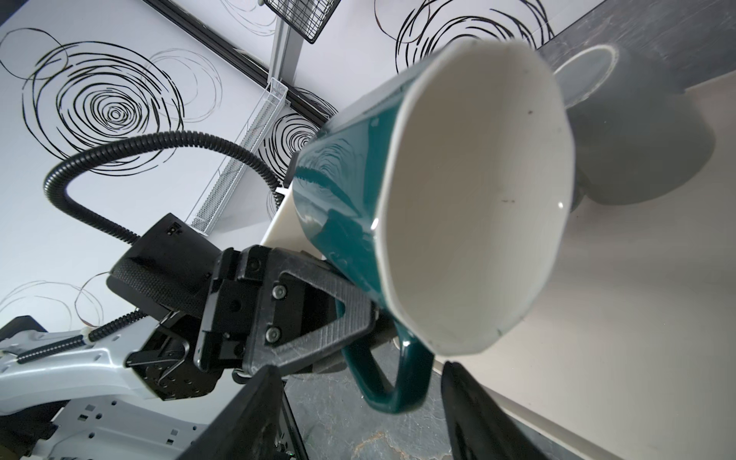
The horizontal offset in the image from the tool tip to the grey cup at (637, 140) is 0.190 m to the right.
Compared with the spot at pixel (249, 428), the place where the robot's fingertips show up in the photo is higher.
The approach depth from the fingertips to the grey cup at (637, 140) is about 0.123 m.
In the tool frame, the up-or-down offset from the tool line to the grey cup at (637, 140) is 0.060 m up.
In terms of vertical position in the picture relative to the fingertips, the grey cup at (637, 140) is further up.
